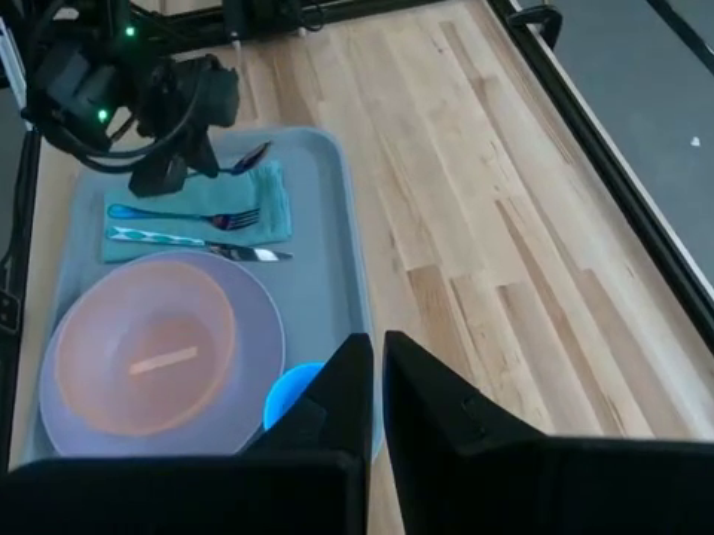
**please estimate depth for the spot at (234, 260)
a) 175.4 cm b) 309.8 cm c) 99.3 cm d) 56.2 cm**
d) 56.2 cm

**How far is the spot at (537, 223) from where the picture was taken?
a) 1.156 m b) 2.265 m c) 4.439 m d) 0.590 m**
d) 0.590 m

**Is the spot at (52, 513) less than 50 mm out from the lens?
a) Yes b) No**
a) Yes

